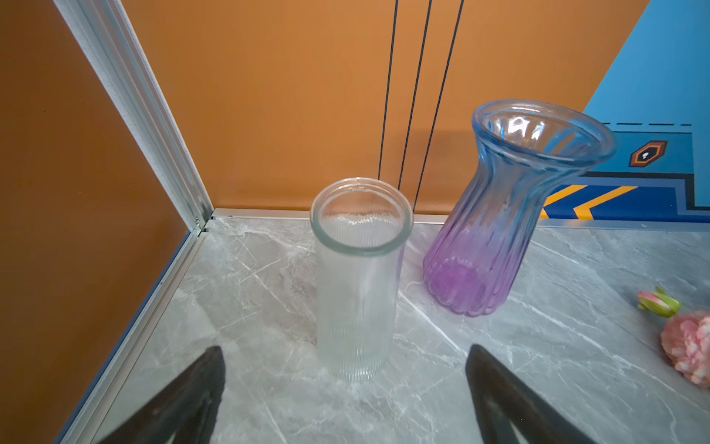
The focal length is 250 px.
> Let me know the depth of the spot at pixel <507, 183>.
~8.1 inches
> the spot at pixel <210, 152> further than 10 inches from cam
yes
> What's the range from the camera to the spot at pixel <127, 22>?
~11.9 inches
> How far is the spot at pixel <537, 80> from where the picture was taken?
~12.9 inches
> What is the Euclidean distance between the spot at pixel <507, 183> and the spot at pixel <537, 80>?
~8.7 inches
